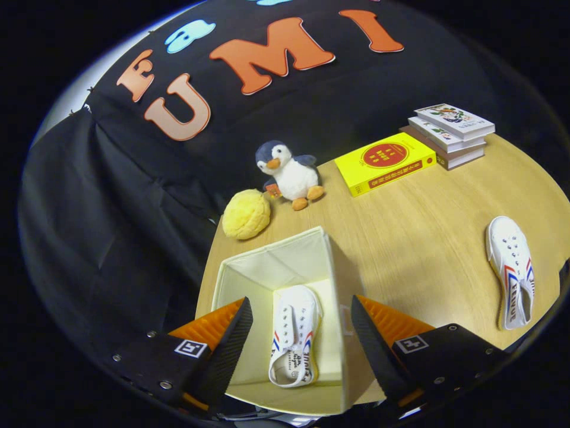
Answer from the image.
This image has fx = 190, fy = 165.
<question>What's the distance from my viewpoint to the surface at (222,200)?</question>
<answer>972 mm</answer>
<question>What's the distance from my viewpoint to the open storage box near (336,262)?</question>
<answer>221 mm</answer>
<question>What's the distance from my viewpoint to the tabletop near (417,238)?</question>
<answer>309 mm</answer>
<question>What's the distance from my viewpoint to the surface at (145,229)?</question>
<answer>815 mm</answer>
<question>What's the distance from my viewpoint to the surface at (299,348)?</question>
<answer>260 mm</answer>
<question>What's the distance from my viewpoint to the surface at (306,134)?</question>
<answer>678 mm</answer>
